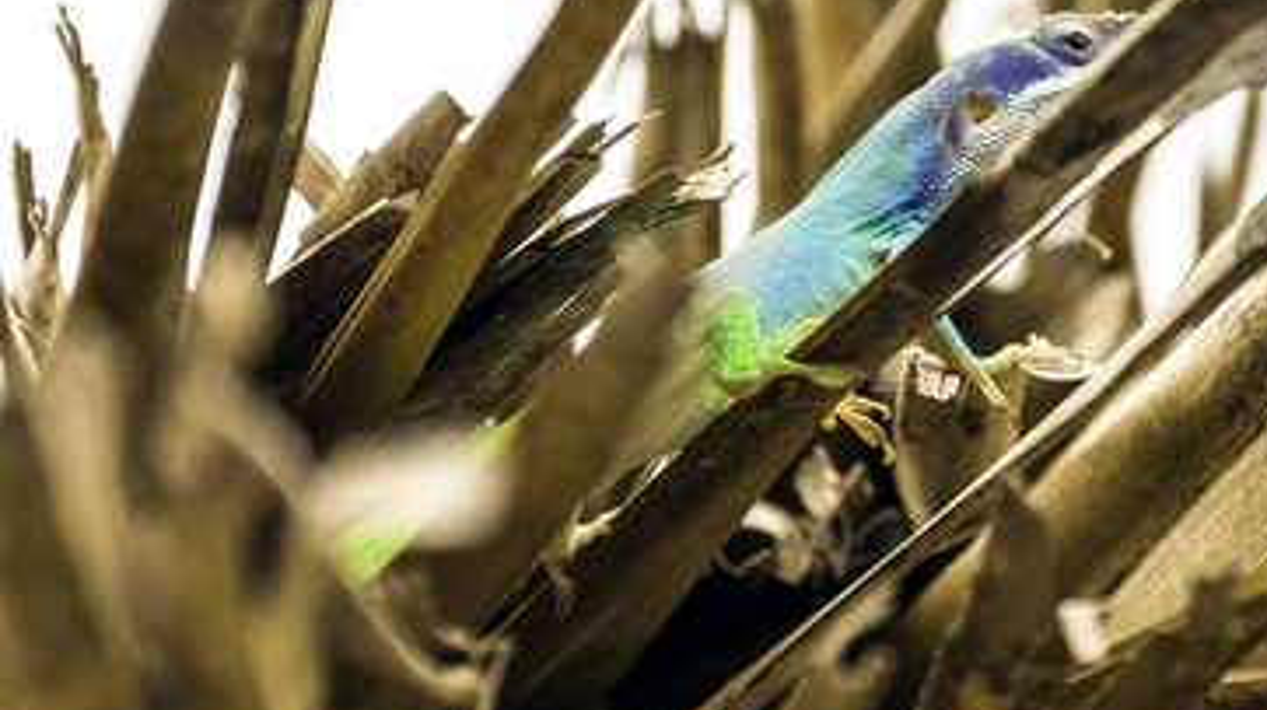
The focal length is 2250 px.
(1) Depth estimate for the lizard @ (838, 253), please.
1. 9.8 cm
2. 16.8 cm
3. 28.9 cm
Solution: 3.
